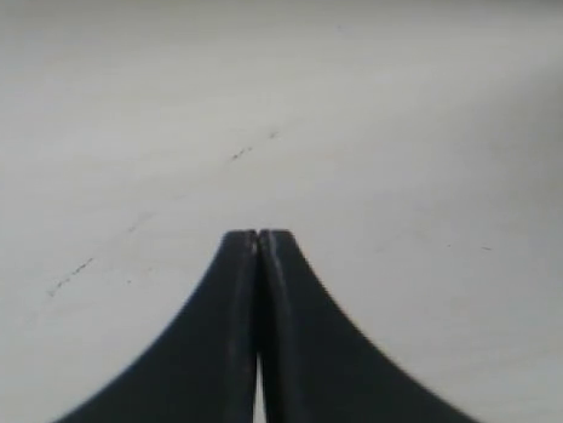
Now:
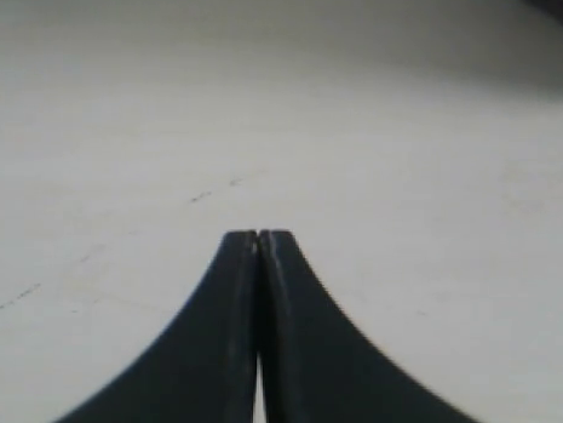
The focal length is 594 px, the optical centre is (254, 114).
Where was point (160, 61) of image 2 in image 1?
[184, 19]
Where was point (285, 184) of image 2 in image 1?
[325, 132]
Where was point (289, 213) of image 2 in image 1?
[334, 161]
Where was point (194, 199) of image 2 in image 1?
[234, 157]
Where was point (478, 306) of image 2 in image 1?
[543, 235]
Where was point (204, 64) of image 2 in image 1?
[229, 17]
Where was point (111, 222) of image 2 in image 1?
[155, 189]
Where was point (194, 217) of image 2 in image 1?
[236, 175]
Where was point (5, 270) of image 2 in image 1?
[57, 248]
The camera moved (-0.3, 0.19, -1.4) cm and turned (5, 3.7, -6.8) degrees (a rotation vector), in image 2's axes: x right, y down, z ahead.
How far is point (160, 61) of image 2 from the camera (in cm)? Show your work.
In image 1: (184, 19)
Lens distortion: small
With the camera's turn undone = (184, 19) rotated by (-5, -3.7, 6.8) degrees = (154, 61)
Shift in x = 154 − 160 = -6 px, too small to triangulate
Depth ≈ 53.8 cm
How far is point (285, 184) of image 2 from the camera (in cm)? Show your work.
In image 1: (325, 132)
Lens distortion: small
With the camera's turn undone = (325, 132) rotated by (-5, -3.7, 6.8) degrees = (281, 190)
Shift in y = 190 − 184 = 6 px, too small to triangulate
Depth ≈ 40.0 cm
